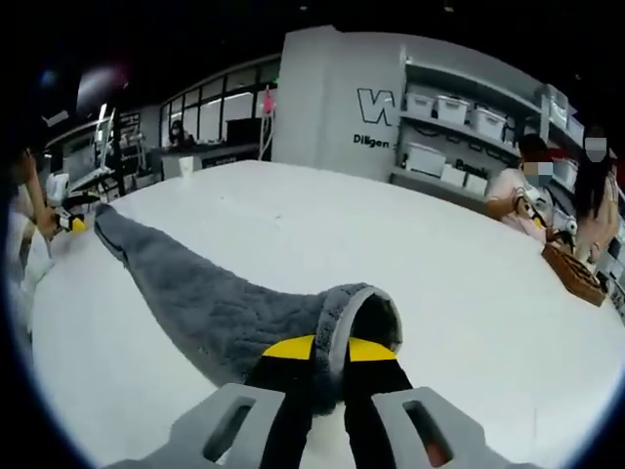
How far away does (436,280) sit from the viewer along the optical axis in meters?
0.291

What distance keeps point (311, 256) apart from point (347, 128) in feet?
8.314

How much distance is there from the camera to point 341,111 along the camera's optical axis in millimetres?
2262

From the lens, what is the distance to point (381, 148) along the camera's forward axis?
2.298 metres

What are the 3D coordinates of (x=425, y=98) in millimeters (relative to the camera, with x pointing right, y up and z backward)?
(969, 1397, -1452)

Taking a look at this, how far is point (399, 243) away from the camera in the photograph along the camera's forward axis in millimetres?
385

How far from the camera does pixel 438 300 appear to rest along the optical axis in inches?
9.89

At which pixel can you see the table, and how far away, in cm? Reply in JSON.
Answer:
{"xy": [439, 274], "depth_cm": 30.7}

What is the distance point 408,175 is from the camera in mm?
1811

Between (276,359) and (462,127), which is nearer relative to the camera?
(276,359)

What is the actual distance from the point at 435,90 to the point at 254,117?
2.976 metres

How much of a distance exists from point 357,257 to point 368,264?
0.023 meters

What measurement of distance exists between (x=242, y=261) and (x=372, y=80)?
2.709 meters

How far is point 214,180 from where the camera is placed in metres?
0.695

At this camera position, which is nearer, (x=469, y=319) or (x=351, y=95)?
(x=469, y=319)

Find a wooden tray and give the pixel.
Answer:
(574,274)

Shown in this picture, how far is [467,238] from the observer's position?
456 mm

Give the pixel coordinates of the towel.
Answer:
[215,303]

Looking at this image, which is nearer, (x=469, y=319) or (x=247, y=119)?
(x=469, y=319)

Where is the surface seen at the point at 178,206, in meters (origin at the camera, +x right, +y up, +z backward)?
(-0.392, 0.099, -0.448)
